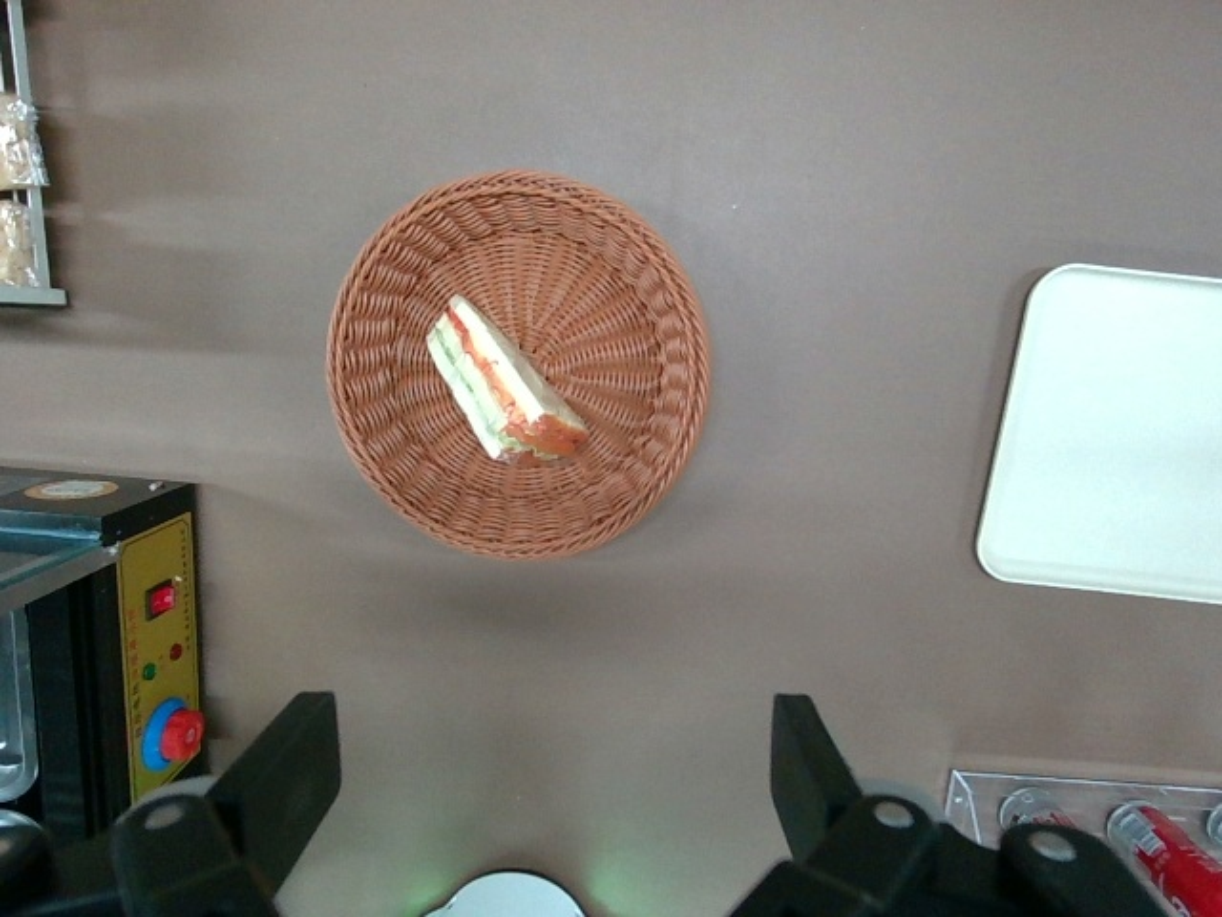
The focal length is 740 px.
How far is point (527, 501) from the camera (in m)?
0.62
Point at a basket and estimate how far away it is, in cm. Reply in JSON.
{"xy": [382, 440], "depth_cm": 60.1}
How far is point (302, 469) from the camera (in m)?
0.64
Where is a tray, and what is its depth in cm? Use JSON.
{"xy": [1117, 432], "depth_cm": 60.7}
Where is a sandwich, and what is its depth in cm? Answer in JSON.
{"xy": [501, 383], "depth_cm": 52.1}
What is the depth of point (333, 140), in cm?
58.6
